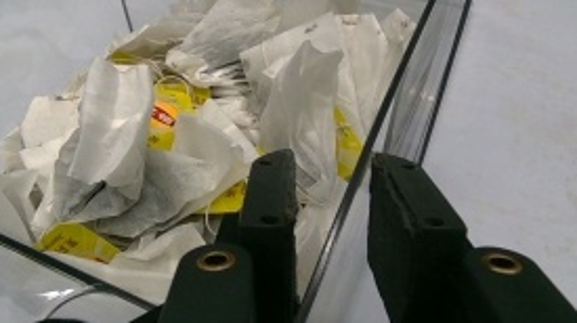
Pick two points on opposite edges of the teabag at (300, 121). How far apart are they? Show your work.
Physical size: about 2.3 cm
Endpoints: (261, 120), (332, 123)
Size in pixels = sqrt((332 - 261)^2 + (123 - 120)^2) = 71 px
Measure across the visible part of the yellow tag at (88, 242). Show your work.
Physical size: about 1.9 cm
Endpoints: (45, 234), (117, 248)
Size in pixels = sqrt((117 - 45)^2 + (248 - 234)^2) = 73 px
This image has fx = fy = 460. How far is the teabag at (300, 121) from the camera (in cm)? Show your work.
Depth = focal length * physical size / size in pixels = 460 * 2.3 / 71 = 14.9 cm
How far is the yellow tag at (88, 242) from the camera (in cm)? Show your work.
Depth = focal length * physical size / size in pixels = 460 * 1.9 / 73 = 12.0 cm
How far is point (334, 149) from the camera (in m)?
0.14
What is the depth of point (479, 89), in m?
0.27
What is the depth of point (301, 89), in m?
0.14
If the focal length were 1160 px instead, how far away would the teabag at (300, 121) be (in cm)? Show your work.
Depth = focal length * physical size / size in pixels = 1160 * 2.3 / 71 = 37.6 cm
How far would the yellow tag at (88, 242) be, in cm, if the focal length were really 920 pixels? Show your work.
Depth = focal length * physical size / size in pixels = 920 * 1.9 / 73 = 23.9 cm
